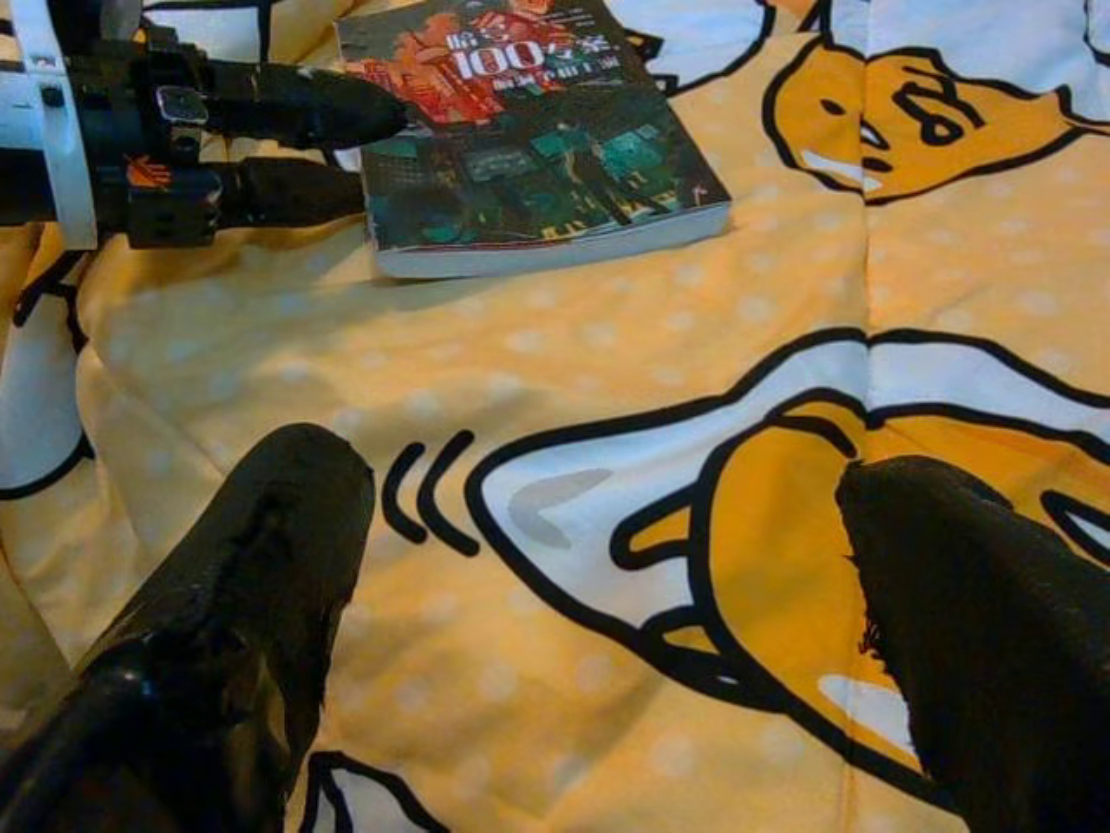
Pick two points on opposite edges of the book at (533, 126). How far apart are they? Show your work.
Actual size ≈ 14.0 cm
Opposite edges: (361, 155), (668, 104)
Apparent size = √((668 − 361)² + (155 − 104)²) = 311 px
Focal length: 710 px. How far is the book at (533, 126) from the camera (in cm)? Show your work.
Depth = focal length × actual size / apparent size = 710 × 14.0 / 311 = 32.0 cm
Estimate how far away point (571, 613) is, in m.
0.205
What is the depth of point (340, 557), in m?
0.089
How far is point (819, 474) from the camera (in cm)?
21.2
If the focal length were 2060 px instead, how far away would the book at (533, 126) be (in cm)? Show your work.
Depth = focal length × actual size / apparent size = 2060 × 14.0 / 311 = 92.7 cm
